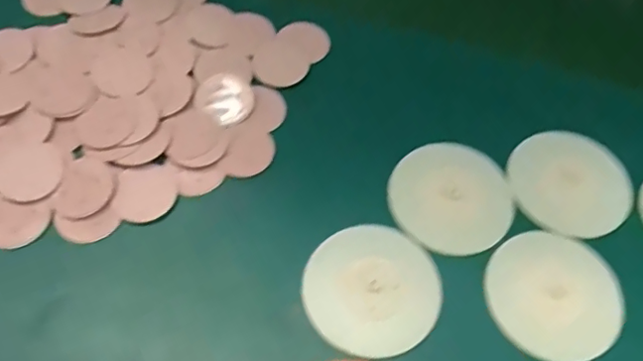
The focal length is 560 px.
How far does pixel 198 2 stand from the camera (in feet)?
1.531

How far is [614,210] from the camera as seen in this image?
1.307 feet

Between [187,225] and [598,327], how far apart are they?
0.902 ft

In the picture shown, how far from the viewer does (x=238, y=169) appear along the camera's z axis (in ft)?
1.300

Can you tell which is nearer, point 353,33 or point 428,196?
point 428,196

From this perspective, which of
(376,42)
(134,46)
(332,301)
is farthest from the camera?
(376,42)

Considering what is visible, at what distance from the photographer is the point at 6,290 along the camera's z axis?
0.350 meters

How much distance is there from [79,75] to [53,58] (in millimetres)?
30

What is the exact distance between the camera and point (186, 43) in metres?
0.437

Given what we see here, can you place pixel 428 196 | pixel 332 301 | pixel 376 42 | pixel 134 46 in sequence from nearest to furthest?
1. pixel 332 301
2. pixel 428 196
3. pixel 134 46
4. pixel 376 42

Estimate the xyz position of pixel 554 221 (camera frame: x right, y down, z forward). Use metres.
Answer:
(0.161, 0.028, 0.389)

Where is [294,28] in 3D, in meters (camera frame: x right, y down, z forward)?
(-0.022, -0.124, 0.459)

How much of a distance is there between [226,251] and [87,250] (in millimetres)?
89

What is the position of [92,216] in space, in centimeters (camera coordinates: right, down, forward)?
(-15.0, 2.4, 36.8)

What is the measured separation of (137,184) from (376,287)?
0.174 m

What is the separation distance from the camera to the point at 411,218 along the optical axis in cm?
38.1

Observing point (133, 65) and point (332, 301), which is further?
point (133, 65)

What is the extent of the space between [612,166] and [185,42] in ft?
1.108

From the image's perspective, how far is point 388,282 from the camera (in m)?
0.359

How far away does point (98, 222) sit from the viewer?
36.8 cm

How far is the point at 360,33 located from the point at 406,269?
0.686 feet

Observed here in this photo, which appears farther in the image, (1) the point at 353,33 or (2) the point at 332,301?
(1) the point at 353,33

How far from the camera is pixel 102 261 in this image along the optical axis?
364mm
